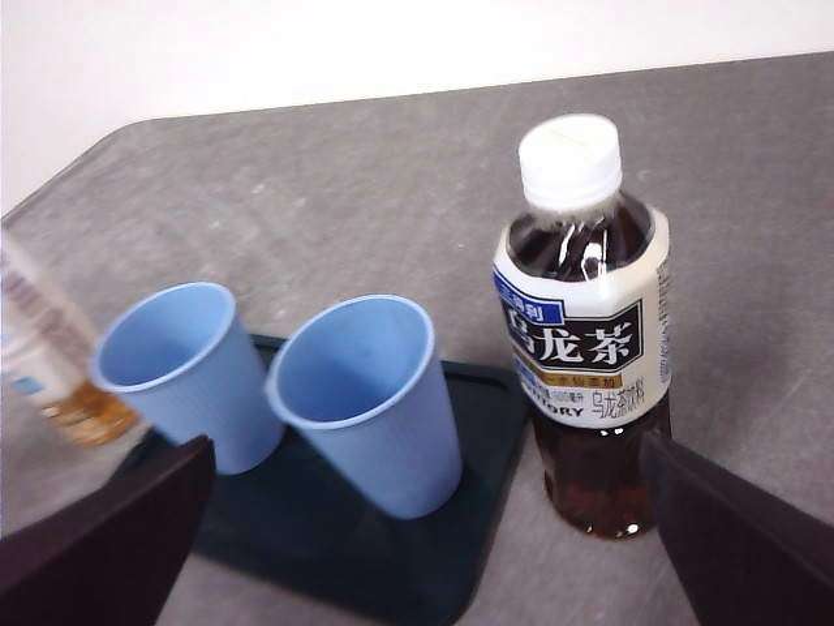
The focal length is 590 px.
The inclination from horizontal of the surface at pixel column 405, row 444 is 88°.
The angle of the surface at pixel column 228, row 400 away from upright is 6°.
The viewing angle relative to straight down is 48°.
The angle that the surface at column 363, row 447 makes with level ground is 87°.
